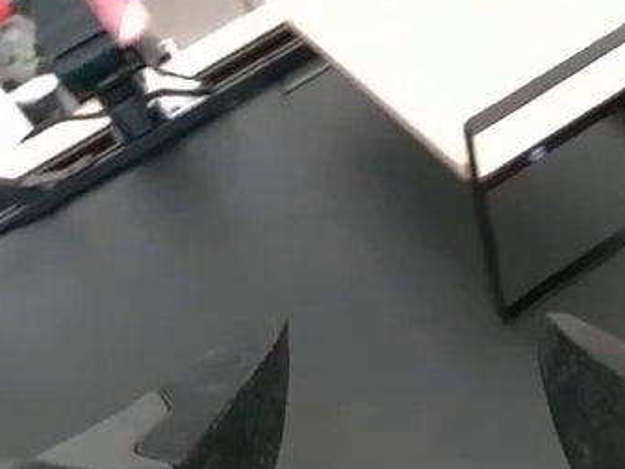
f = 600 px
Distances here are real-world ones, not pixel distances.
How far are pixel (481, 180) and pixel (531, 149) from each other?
approximately 3.1 cm
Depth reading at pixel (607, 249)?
approximately 40.6 cm
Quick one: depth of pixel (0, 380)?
approximately 53.8 cm
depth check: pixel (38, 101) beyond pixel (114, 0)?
yes
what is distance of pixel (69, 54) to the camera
approximately 60.2 cm
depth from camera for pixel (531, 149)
approximately 29.7 cm
